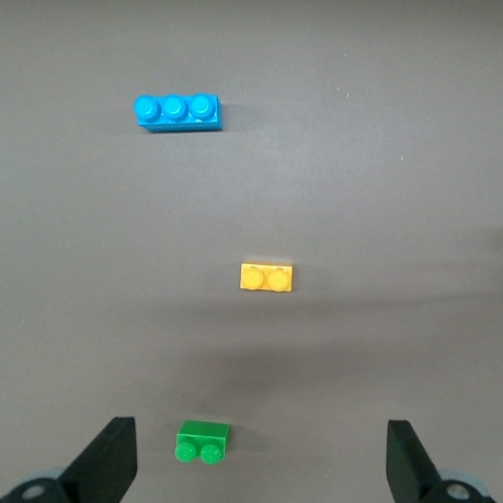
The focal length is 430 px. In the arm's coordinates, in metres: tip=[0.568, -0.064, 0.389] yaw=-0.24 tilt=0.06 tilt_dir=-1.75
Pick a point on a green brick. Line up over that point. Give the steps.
Green brick: at (201, 438)
Where the gripper would land: (281, 274)
Gap right in the picture ≈ -0.109 m
Gap up in the picture ≈ -0.213 m
Picture right, in the arm's axes = (cos(yaw), sin(yaw)) = (cos(-0.24), sin(-0.24)) = (0.971, -0.238)
Picture up, in the arm's axes = (-sin(yaw), cos(yaw)) = (0.238, 0.971)
Move = gap right · picture right + gap up · picture up = -0.109 · (0.971, -0.238) + (-0.213) · (0.238, 0.971) = (-0.157, -0.181) m
New position = tip + move = (0.568, -0.064) + (-0.157, -0.181) = (0.411, -0.245) m
Length of the move = √((-0.157)² + (-0.181)²) = 0.240 m
Lined up to begin with (within 0.02 m)? 0.240 ≥ 0.02, so no
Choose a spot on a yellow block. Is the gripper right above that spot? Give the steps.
Yellow block: at (273, 278)
Where the gripper would land: (281, 274)
Gap right in the picture ≈ -0.009 m
Gap up in the picture ≈ -0.004 m
Picture right, in the arm's axes = (cos(yaw), sin(yaw)) = (cos(-0.24), sin(-0.24)) = (0.971, -0.238)
Picture up, in the arm's axes = (-sin(yaw), cos(yaw)) = (0.238, 0.971)
Move = gap right · picture right + gap up · picture up = -0.009 · (0.971, -0.238) + (-0.004) · (0.238, 0.971) = (-0.010, -0.002) m
New position = tip + move = (0.568, -0.064) + (-0.010, -0.002) = (0.558, -0.066) m
Length of the move = √((-0.010)² + (-0.002)²) = 0.010 m
Lined up (within 0.02 m)? 0.010 < 0.02, so yes
